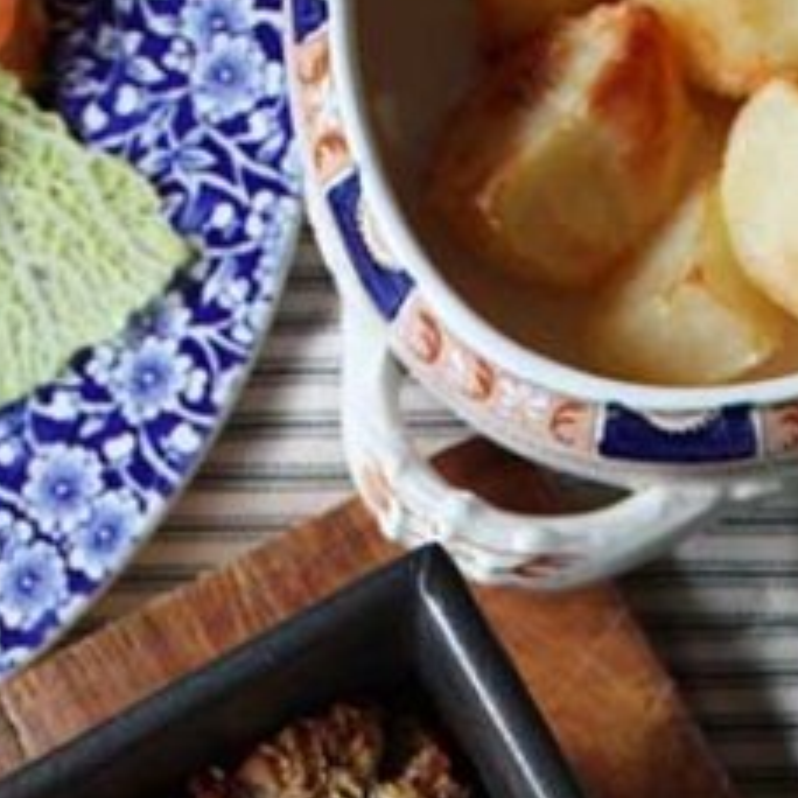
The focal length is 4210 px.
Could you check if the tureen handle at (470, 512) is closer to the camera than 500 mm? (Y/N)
N
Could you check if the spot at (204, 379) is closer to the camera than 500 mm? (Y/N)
N
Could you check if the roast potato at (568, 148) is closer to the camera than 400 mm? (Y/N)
N
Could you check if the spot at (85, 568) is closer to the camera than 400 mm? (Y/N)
N
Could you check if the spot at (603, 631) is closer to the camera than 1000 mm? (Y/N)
Y
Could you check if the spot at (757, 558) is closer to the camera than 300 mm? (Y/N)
N
